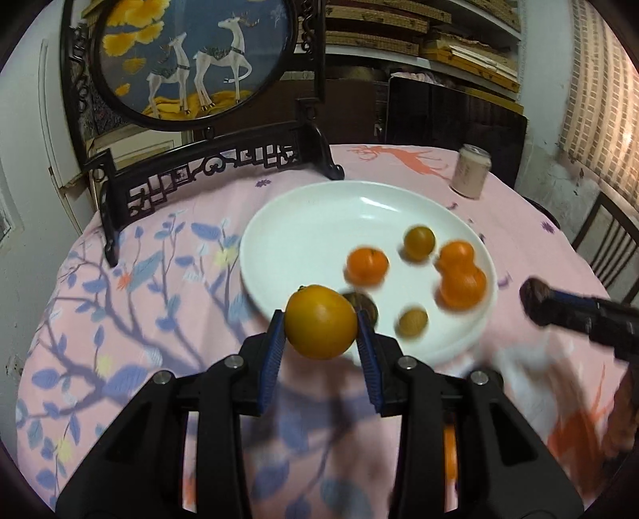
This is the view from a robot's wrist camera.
The camera is separated from the point at <435, 184> by 416 mm.
Of the yellow-orange fruit at <320, 321> and the white plate at <304, 232>, the one farther from the camera is the white plate.
The distance from the camera to the point at <379, 66> is 935 mm.
The depth of the point at <333, 402> is 150 mm.
The estimated depth of the point at <397, 121> from the camera is 957 mm.
The range from the camera to the point at <176, 380> is 65 mm.
In the real scene, the yellow-orange fruit at <320, 321> and the white plate at <304, 232> are separated by 183 mm, point to point.
Between the point at <421, 218> and the point at <522, 202>, the more distant from the lens is the point at <522, 202>.
